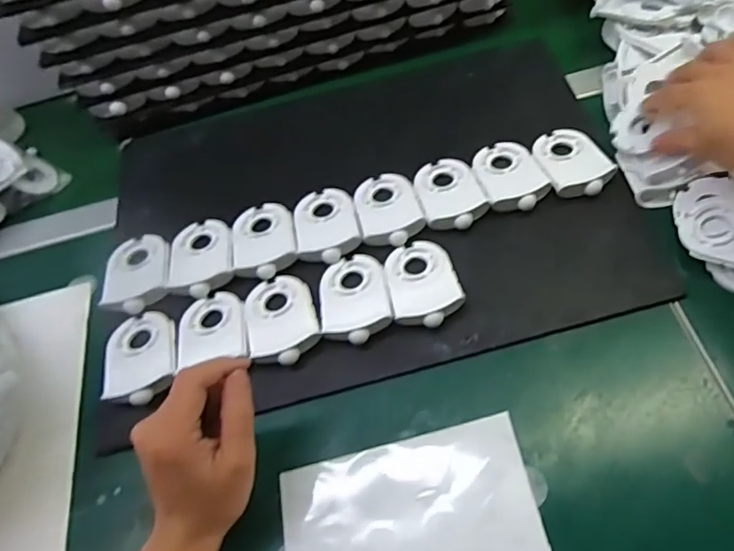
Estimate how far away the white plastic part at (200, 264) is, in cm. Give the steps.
Edges: (200, 222), (200, 298)
Real size ≈ 6.8 cm
Apparent size = 298 - 222 = 76 px
Focal length ≈ 540 px
Depth = focal length × real size / apparent size = 540 × 6.8 / 76 = 48.3 cm
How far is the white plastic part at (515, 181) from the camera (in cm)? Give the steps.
Edges: (494, 144), (529, 210)
Real size ≈ 6.9 cm
Apparent size = √((529 - 494)² + (210 - 144)²) = 75 px
Depth = focal length × real size / apparent size = 540 × 6.9 / 75 = 49.7 cm
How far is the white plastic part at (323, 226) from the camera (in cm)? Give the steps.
Edges: (329, 188), (329, 264)
Real size ≈ 6.9 cm
Apparent size = 264 - 188 = 76 px
Depth = focal length × real size / apparent size = 540 × 6.9 / 76 = 49.0 cm
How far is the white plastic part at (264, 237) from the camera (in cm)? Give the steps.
Edges: (264, 204), (264, 280)
Real size ≈ 6.9 cm
Apparent size = 280 - 204 = 76 px
Depth = focal length × real size / apparent size = 540 × 6.9 / 76 = 49.0 cm
